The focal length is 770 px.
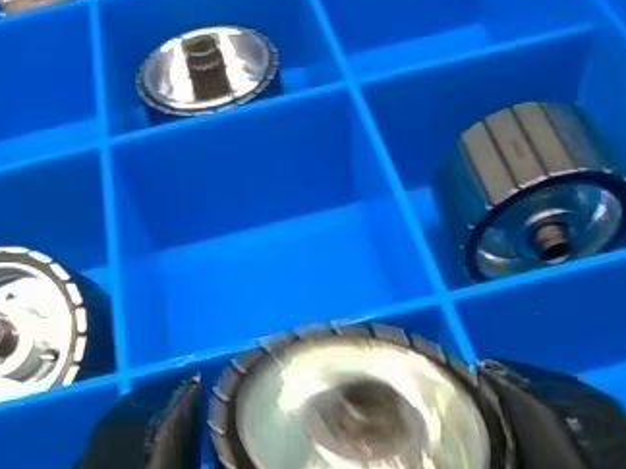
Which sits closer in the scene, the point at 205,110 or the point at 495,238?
the point at 495,238

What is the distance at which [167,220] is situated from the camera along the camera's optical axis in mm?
168

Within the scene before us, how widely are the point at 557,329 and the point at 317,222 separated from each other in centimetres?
6.2

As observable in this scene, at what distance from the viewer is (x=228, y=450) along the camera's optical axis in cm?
9.5

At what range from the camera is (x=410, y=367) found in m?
0.105

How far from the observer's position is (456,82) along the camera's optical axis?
164mm

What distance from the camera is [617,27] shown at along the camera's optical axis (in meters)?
0.153

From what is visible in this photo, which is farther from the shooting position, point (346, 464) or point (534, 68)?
point (534, 68)

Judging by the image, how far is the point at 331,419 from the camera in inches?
3.87

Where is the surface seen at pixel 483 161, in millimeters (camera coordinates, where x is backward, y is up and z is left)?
(-149, 14, -32)

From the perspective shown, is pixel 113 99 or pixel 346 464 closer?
pixel 346 464

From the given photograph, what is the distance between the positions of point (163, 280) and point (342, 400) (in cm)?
7.5

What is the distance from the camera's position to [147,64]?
0.190m

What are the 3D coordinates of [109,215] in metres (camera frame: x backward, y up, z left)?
(-0.143, 0.003, 0.039)

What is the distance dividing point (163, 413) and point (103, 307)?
0.056 metres

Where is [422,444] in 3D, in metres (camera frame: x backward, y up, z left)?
(-0.096, -0.027, -0.014)

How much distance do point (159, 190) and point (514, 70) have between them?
0.079 m

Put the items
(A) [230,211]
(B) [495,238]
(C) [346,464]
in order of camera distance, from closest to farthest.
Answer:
(C) [346,464]
(B) [495,238]
(A) [230,211]

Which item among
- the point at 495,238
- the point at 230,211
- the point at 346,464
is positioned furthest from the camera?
the point at 230,211

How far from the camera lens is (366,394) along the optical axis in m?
0.101

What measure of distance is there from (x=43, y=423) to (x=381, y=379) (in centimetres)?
5.6

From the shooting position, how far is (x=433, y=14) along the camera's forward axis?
0.698 feet
